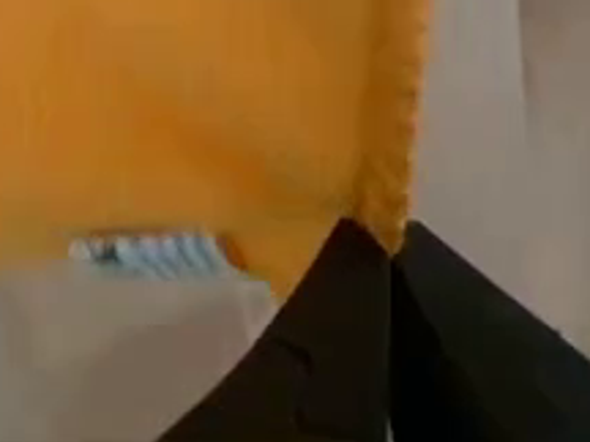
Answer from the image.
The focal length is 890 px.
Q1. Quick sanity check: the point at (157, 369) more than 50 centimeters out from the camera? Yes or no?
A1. No.

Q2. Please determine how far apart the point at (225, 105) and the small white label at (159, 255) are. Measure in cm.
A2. 3.6 centimeters.

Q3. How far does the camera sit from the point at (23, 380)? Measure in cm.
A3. 20.2 centimeters.

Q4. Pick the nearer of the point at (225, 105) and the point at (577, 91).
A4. The point at (225, 105).

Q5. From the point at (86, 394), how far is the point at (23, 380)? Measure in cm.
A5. 1.6 centimeters.

